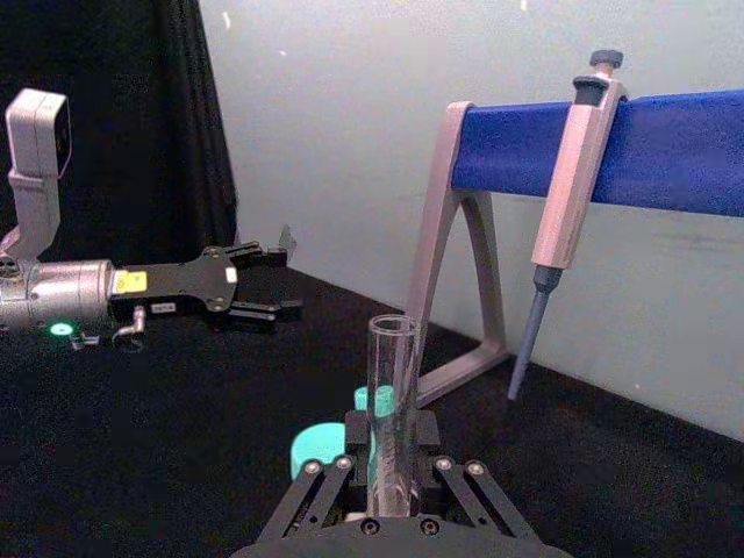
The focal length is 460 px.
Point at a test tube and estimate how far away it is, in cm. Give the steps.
Pixel: (391, 481)
Edge pixels: (368, 415), (415, 416)
Span in the image = sqrt((415 - 368)**2 + (416 - 415)**2) = 47 px
Actual span ~ 1.5 cm
Depth = focal length * actual span / span in the image = 460 * 1.5 / 47 = 14.7 cm
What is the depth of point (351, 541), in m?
0.098
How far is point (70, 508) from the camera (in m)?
0.324
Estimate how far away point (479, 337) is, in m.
0.578
